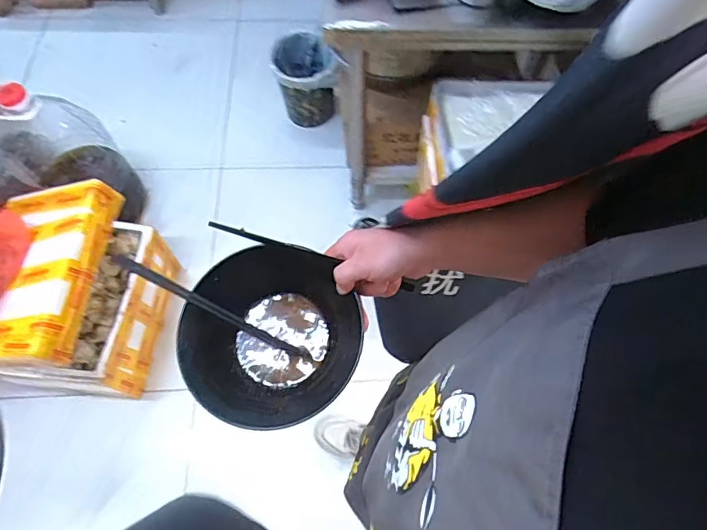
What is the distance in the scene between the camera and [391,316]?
0.753 m

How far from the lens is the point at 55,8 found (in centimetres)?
192.2

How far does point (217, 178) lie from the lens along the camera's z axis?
1.718 m

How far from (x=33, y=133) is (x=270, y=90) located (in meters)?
0.715

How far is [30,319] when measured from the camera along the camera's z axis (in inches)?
40.07

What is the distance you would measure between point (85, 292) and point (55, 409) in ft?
1.371

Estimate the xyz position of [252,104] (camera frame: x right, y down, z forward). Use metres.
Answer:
(-0.372, -0.602, 1.789)

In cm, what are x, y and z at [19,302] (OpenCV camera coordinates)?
(-69.1, 7.7, 103.5)

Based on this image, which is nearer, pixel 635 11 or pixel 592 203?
pixel 635 11

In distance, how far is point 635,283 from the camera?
23.0 centimetres

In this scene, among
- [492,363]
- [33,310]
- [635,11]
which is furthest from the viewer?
[33,310]

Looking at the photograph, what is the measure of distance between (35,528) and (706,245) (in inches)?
59.78

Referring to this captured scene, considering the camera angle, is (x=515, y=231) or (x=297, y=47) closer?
(x=515, y=231)

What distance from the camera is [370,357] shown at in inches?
54.53

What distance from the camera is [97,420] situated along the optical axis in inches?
52.49

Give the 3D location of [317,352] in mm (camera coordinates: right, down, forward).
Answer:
(-39, 98, 528)

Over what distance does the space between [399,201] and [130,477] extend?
1165mm

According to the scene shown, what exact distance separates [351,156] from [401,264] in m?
1.007

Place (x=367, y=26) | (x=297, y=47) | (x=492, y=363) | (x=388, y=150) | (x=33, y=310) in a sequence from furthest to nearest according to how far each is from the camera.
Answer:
1. (x=297, y=47)
2. (x=388, y=150)
3. (x=33, y=310)
4. (x=367, y=26)
5. (x=492, y=363)

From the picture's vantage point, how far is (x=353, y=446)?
1.228 metres

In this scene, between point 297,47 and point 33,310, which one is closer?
point 33,310

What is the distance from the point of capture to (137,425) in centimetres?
137.2

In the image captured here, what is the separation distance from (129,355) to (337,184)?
88.1 centimetres
